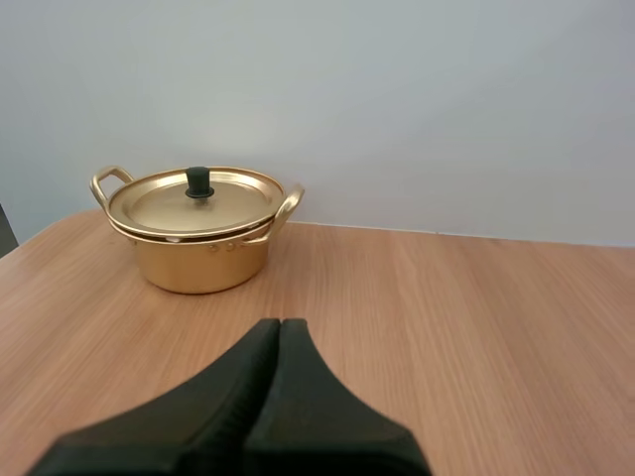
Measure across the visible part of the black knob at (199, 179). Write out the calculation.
Actual size ≈ 3.1 cm
Edge pixels: (199, 167), (199, 198)
Apparent size = 198 - 167 = 31 px
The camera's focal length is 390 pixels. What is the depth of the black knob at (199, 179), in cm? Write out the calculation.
Depth = focal length * actual size / apparent size = 390 * 3.1 / 31 = 39.0 cm
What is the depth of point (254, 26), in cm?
40.1
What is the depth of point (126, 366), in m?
0.29
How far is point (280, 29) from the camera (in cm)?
40.1
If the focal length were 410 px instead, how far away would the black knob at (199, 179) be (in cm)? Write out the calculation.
Depth = focal length * actual size / apparent size = 410 * 3.1 / 31 = 41.0 cm
